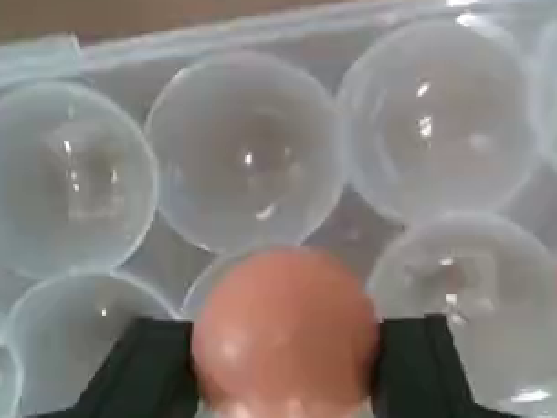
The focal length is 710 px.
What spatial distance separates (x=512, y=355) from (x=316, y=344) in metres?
0.084

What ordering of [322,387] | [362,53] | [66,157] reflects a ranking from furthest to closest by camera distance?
[66,157] > [362,53] > [322,387]

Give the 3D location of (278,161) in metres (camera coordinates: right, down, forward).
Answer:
(0.000, -0.012, 0.183)

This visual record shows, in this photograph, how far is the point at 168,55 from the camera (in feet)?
0.543

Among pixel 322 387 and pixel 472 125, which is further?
pixel 472 125

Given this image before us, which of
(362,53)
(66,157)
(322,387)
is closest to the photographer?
(322,387)

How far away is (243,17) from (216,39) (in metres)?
0.031

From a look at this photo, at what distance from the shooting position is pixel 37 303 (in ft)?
0.641

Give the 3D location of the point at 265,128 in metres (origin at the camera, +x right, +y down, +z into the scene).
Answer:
(-0.003, -0.021, 0.180)

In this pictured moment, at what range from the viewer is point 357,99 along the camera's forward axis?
171mm

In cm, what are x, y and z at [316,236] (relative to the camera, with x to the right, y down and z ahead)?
(1.0, 0.7, 17.8)

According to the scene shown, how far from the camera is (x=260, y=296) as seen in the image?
129 millimetres

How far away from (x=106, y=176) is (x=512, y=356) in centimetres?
11.8

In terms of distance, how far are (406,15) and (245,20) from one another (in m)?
0.052

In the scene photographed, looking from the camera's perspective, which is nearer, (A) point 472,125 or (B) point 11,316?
(A) point 472,125

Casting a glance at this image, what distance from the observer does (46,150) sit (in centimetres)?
19.0

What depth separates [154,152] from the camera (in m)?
0.179

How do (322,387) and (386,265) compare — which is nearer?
(322,387)

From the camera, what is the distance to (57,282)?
19.4 centimetres

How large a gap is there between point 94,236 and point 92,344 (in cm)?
3.1

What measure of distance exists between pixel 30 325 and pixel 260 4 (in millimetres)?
106

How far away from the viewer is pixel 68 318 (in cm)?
19.8

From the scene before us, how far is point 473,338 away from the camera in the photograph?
0.626 feet
